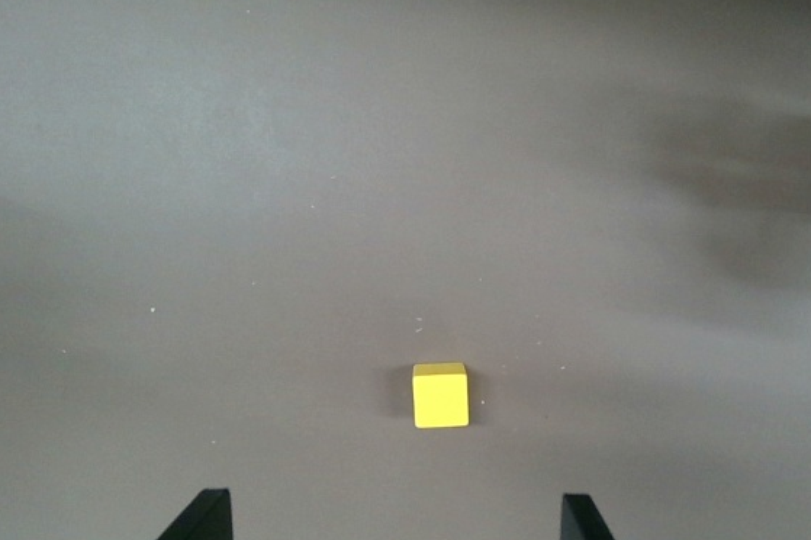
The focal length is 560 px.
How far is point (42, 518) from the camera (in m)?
0.588
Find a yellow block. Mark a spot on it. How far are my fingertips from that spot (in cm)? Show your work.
Where the fingertips would meet: pixel (401, 507), depth: about 16.4 cm
Yellow block: pixel (440, 383), depth: about 51.8 cm
Forward = object depth - fingertip depth = 51.8 - 16.4 = 35.4 cm
Right of the fingertips: about 1.2 cm
Down from the fingertips: about 1.5 cm
Total distance = sqrt(forward^2 + right^2 + down^2) = sqrt(35.4^2 + 1.2^2 + 1.5^2) = 35.5 cm
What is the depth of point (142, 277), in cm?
55.8
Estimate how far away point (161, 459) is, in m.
0.579
